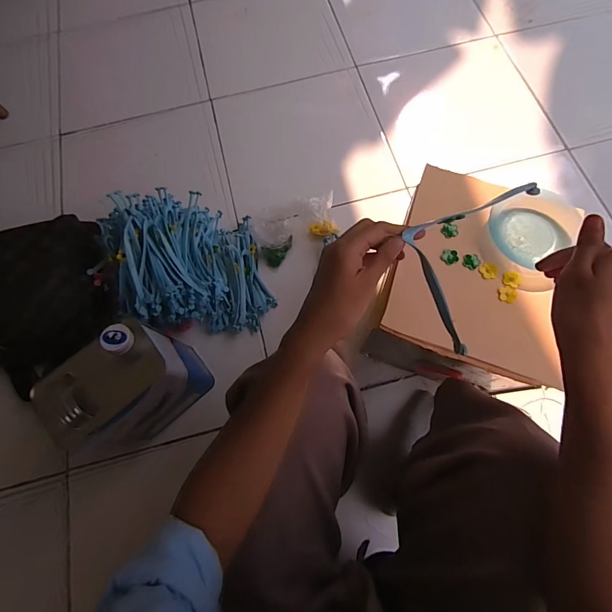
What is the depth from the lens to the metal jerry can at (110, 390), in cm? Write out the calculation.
Edge pixels: (55, 443), (183, 342)
Physical size parallel to the image plane ≈ 26.1 cm
Apparent size = √((183 − 55)² + (443 − 342)²) = 163 px
Focal length ≈ 380 px
Depth = focal length × physical size ÷ apparent size = 380 × 26.1 ÷ 163 = 60.8 cm
